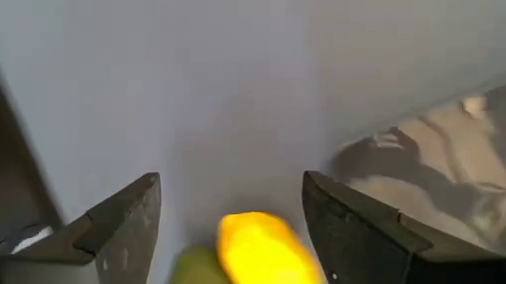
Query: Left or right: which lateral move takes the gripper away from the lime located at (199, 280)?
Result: right
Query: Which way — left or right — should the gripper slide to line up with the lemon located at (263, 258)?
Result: right
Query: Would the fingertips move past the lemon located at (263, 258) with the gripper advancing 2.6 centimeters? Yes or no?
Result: no
